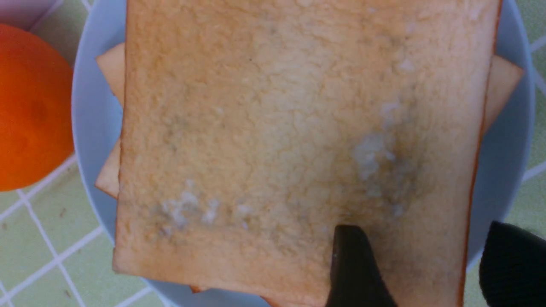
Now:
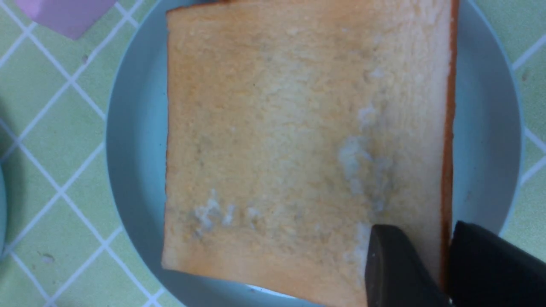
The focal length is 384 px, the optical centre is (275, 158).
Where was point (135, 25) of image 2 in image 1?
out of view
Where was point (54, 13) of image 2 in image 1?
out of view
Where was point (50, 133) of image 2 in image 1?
out of view
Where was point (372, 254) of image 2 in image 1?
on the gripper
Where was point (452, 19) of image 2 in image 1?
moved
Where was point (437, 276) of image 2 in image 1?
on the gripper
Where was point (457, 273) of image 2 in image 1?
on the gripper
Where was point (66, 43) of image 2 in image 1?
out of view
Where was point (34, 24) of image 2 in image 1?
out of view
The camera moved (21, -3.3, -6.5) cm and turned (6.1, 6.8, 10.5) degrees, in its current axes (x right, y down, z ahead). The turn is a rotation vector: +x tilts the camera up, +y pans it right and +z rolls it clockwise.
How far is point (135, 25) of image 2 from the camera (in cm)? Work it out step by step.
Match in image 1: out of view, so can't triangulate
Depth ≈ 21.0 cm
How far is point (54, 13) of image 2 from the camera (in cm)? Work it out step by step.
Match in image 1: out of view, so can't triangulate
Depth ≈ 18.9 cm
